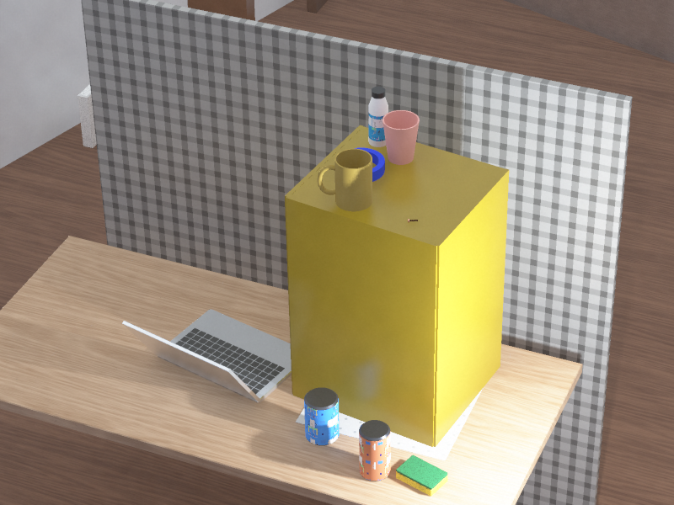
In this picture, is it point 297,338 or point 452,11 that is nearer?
point 297,338

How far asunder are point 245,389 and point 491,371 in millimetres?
565

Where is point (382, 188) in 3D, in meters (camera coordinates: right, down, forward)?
(0.096, -0.133, 3.980)

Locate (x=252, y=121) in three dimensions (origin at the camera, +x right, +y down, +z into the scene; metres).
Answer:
(-0.204, -0.316, 4.597)

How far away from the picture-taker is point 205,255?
490.9 centimetres

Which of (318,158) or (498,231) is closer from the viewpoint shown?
(498,231)

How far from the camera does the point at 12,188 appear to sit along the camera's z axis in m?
6.240

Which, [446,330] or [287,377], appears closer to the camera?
[446,330]

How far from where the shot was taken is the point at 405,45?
22.832 feet

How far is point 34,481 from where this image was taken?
16.755 ft

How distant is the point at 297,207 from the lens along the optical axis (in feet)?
12.981

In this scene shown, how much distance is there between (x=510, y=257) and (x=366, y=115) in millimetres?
479

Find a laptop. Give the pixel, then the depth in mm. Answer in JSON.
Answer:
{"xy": [227, 348], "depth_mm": 4400}

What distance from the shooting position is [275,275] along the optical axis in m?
4.850

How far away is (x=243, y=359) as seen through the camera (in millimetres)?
4365

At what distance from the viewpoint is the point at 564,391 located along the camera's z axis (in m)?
4.276

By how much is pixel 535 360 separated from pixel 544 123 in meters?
0.548

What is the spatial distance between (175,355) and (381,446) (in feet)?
1.824

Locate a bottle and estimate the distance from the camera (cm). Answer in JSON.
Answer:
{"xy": [377, 116], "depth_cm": 406.4}
